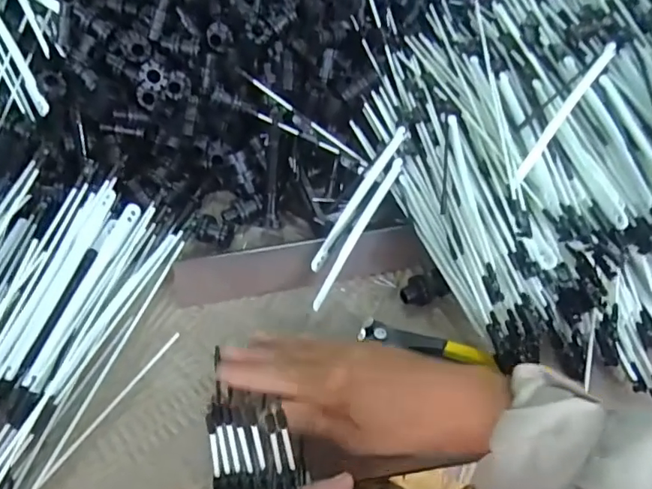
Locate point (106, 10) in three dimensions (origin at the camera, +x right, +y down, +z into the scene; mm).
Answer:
(-209, -224, 496)

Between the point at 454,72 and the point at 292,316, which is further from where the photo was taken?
the point at 454,72

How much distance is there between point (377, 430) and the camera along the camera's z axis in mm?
281

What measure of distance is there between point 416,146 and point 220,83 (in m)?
0.18

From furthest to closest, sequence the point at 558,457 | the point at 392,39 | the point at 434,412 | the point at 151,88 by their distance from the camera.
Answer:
the point at 392,39, the point at 151,88, the point at 434,412, the point at 558,457

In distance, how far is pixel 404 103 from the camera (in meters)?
0.45

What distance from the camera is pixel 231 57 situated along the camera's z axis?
47.0cm

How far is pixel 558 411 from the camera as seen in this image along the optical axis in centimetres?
25.3

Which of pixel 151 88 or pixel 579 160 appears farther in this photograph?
pixel 151 88

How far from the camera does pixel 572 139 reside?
37.6cm

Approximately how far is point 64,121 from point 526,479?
46.8cm

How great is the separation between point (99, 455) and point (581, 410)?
28.6cm

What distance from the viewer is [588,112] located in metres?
0.38

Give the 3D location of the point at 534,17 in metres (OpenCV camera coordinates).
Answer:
(0.185, -0.201, 0.446)

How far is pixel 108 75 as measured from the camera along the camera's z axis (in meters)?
0.48

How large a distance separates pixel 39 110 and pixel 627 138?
49.3 centimetres

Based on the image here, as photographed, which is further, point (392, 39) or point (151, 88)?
point (392, 39)

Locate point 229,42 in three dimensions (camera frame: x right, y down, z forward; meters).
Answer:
(-0.088, -0.184, 0.468)

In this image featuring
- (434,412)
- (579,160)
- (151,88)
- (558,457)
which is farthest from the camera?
(151,88)

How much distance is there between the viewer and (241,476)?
26.1cm

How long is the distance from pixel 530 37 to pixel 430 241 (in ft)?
0.67

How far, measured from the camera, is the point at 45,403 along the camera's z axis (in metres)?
0.33

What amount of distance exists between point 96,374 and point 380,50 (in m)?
0.37
